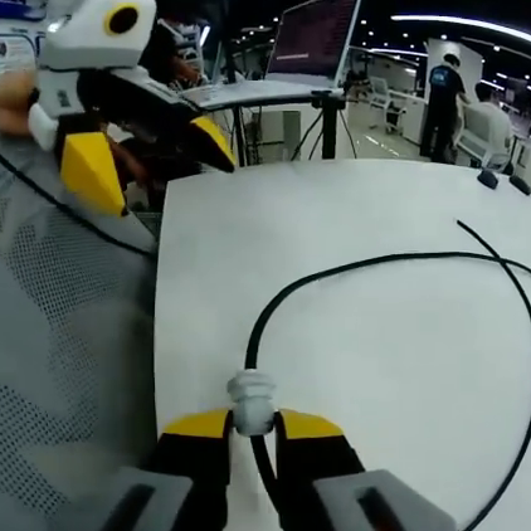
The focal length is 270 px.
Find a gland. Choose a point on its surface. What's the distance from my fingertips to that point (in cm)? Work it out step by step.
Where the fingertips would meet: at (266, 413), depth ≈ 12.5 cm
Gland: at (251, 400), depth ≈ 11.5 cm
Ahead = object depth - fingertip depth = 11.5 - 12.5 = -1.0 cm
Right of the fingertips ≈ -0.7 cm
Down from the fingertips ≈ -1.2 cm
Total distance = √(ahead² + right² + down²) = √((-1.0)² + (-0.7)² + (-1.2)²) = 1.7 cm
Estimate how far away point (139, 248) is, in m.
0.290
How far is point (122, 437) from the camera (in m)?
0.170
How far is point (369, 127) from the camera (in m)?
3.476
